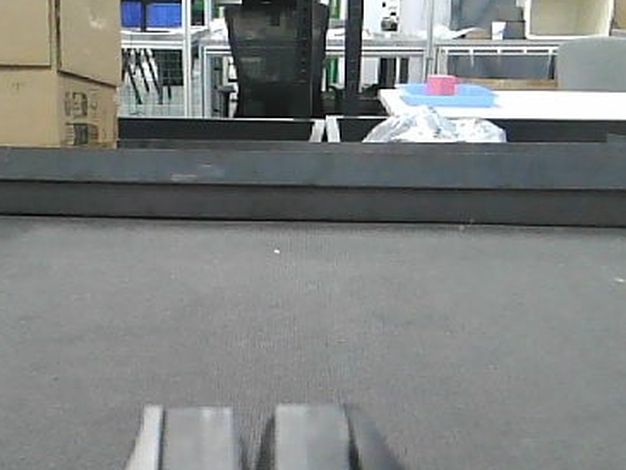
(1) distance from camera to the belt at (252, 301)? Measure in cm. No need to be exact. Return JSON.
Solution: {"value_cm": 68}
(2) Camera-to-point (457, 463) range? Measure in cm. No need to be exact. Return JSON.
Solution: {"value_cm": 45}
(3) How far does the camera sit from point (43, 333)? Measure in cm. No need to be exact. Return JSON.
Solution: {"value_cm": 60}
(4) What distance is point (513, 434) from the camera at? Measure in cm. No need to be exact. Return JSON.
Solution: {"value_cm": 48}
